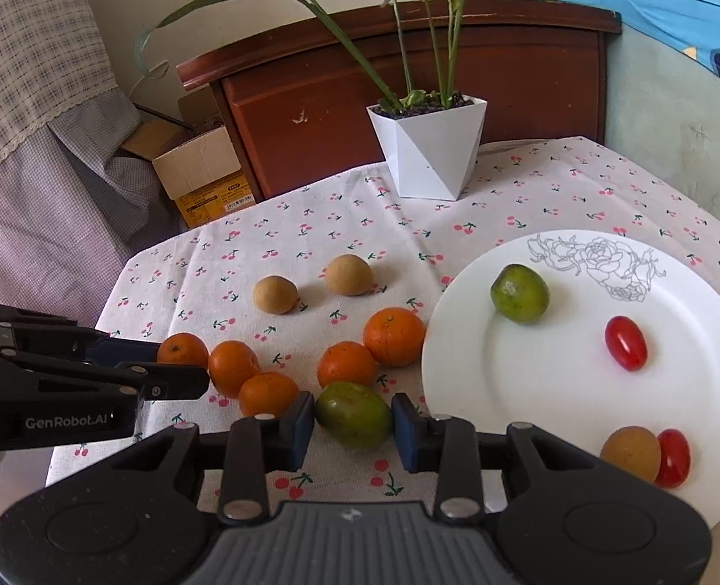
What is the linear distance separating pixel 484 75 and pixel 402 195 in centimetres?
16.5

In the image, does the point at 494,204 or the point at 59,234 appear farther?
the point at 59,234

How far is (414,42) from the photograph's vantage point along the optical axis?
0.290 metres

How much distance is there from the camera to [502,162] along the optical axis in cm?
35.4

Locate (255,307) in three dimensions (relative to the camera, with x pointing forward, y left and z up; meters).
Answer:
(0.252, 0.073, -0.010)

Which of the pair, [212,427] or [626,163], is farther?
[626,163]

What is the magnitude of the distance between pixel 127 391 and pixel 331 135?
31.0 centimetres

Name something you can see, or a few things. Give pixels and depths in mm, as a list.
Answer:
- plate (528,377): 164 mm

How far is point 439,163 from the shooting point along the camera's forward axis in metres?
0.286

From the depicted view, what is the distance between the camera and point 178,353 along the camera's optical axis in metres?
0.181

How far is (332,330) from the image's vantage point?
8.71 inches

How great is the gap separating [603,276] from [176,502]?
241 millimetres

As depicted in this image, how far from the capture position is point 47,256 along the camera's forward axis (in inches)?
14.37

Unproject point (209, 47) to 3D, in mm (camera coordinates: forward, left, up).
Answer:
(563, 289, 486)

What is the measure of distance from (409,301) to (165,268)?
239 mm

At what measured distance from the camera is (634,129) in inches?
12.84

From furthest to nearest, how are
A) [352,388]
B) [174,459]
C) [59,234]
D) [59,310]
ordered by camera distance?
[59,310], [59,234], [352,388], [174,459]

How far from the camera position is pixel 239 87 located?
0.973 ft
